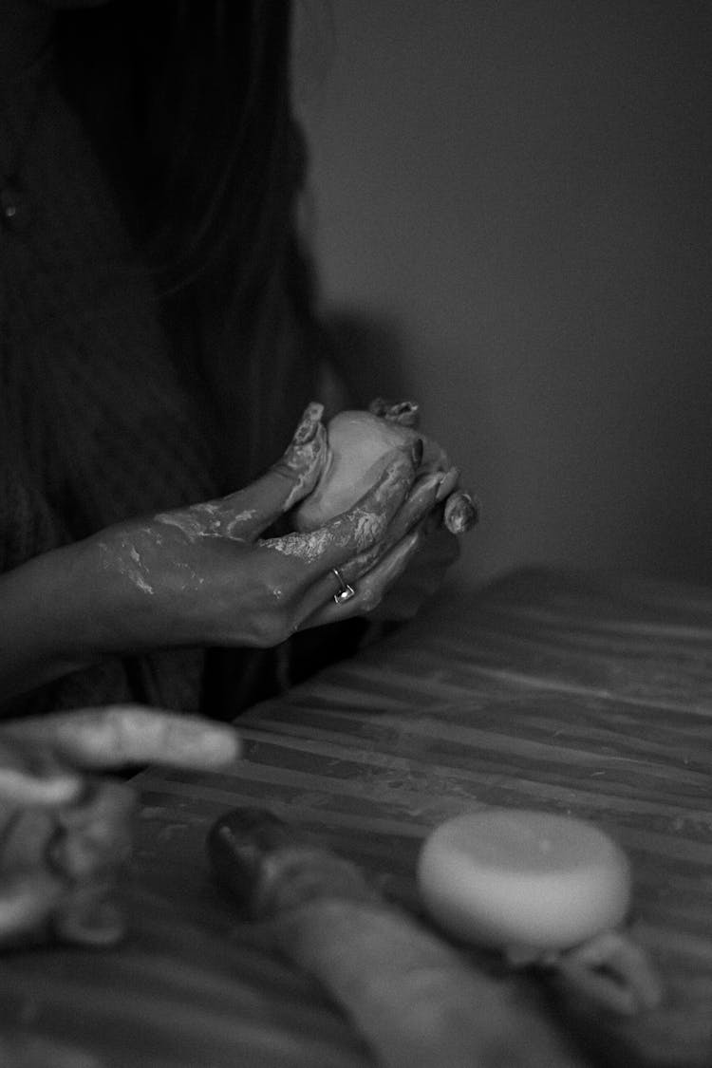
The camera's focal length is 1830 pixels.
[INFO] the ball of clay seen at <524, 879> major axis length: 8 cm
